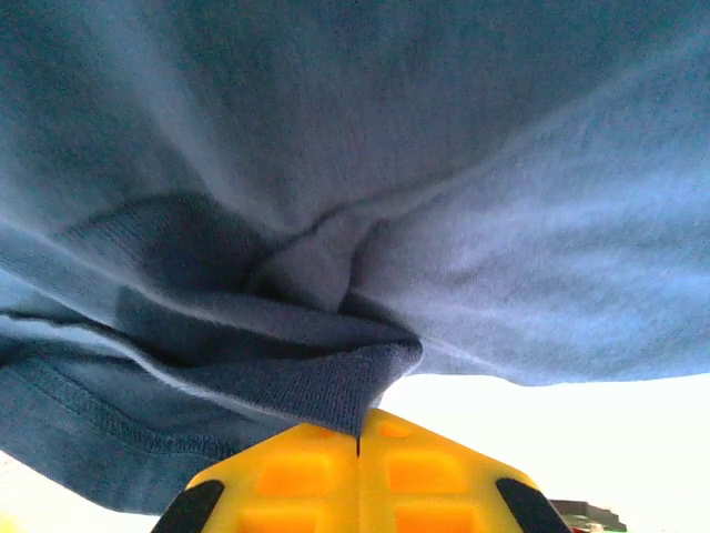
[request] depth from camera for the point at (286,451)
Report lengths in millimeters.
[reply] Approximately 71 mm
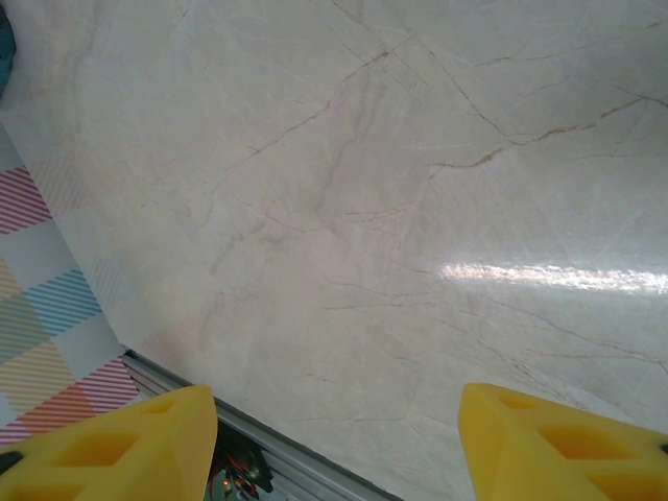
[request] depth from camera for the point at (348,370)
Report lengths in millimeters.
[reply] Approximately 260 mm
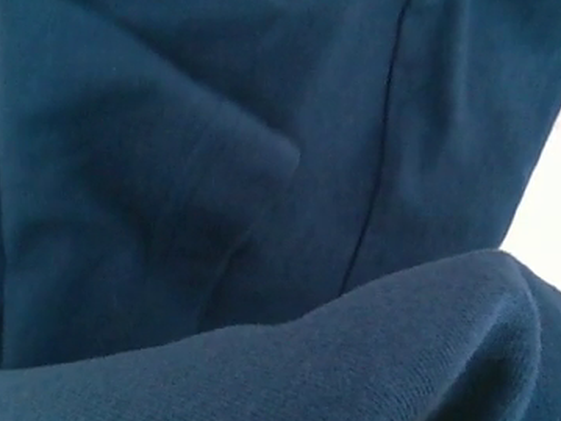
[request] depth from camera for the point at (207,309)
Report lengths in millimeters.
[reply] Approximately 207 mm
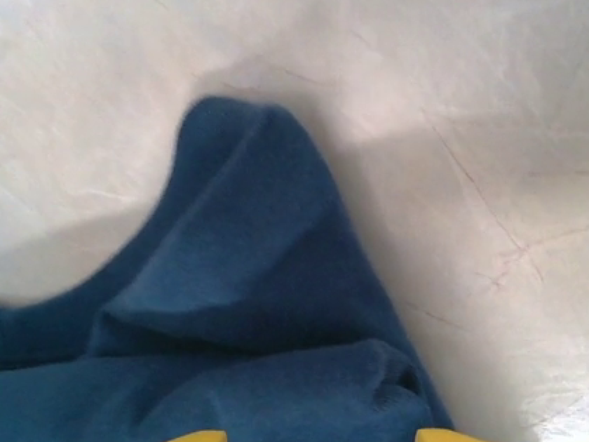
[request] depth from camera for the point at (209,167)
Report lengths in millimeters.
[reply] Approximately 141 mm
